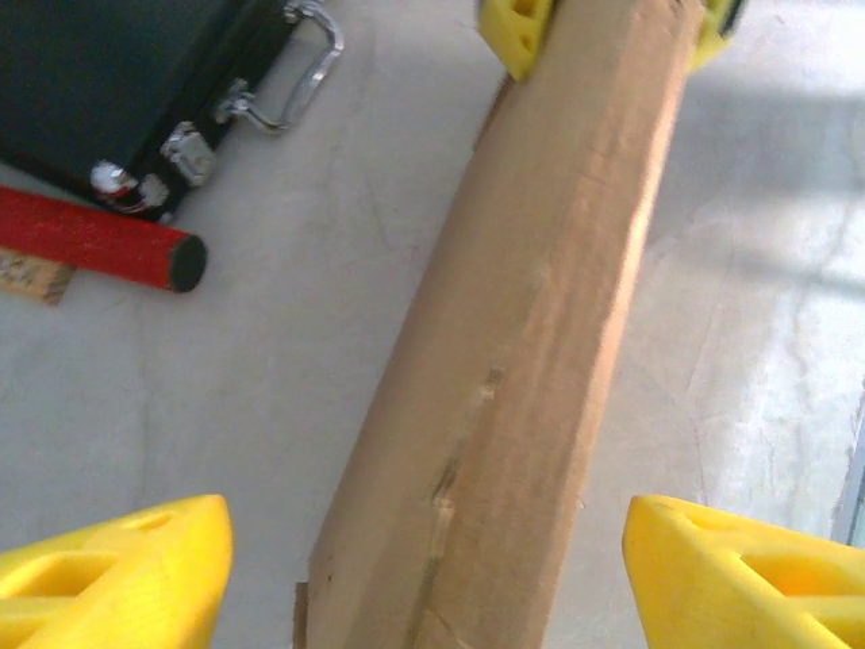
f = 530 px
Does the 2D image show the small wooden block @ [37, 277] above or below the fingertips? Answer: Above
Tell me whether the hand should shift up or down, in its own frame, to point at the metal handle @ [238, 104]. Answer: Up
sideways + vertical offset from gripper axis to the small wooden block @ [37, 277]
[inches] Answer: Left by 10 inches, down by 2 inches
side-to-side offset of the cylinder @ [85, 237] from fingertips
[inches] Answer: Left by 8 inches
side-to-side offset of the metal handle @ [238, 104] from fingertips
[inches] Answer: Left by 5 inches
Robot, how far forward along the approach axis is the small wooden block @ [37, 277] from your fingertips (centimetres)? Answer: Roughly 26 centimetres
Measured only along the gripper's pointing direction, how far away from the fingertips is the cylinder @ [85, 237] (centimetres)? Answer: Roughly 25 centimetres
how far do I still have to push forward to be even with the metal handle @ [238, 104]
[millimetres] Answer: Roughly 317 millimetres
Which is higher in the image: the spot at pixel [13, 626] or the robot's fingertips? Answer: The robot's fingertips
